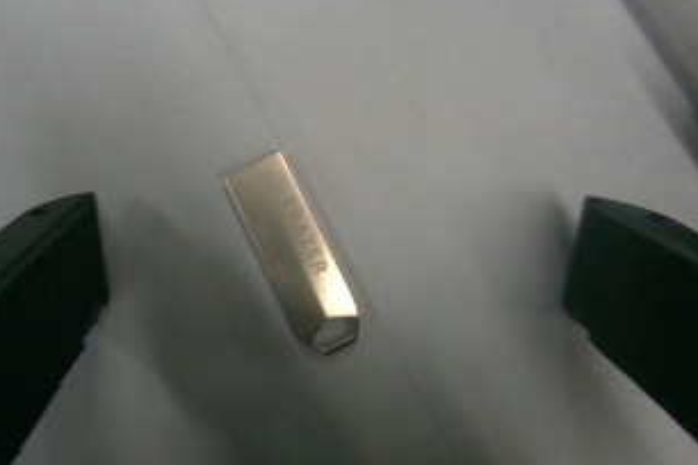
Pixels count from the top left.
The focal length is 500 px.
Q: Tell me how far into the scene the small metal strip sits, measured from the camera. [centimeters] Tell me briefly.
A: The camera is separated from the small metal strip by 9.6 cm.
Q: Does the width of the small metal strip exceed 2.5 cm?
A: No
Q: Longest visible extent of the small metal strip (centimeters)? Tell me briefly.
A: The length of the small metal strip is about 3.9 cm.
